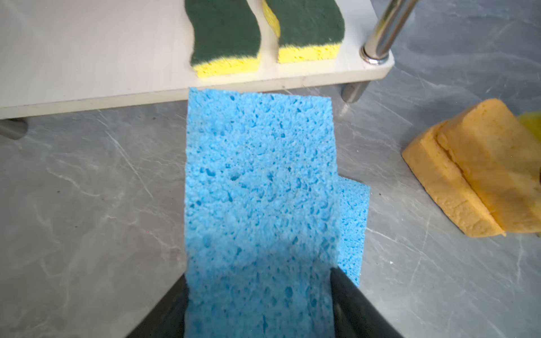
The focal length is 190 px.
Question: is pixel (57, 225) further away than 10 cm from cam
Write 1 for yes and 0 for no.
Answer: 1

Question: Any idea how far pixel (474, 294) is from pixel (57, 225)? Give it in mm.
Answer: Close to 458 mm.

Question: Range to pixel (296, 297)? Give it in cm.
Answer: Maybe 8.2 cm.

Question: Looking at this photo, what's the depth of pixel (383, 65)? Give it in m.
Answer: About 0.202 m from the camera.

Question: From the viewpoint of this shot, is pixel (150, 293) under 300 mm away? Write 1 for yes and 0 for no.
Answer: 1

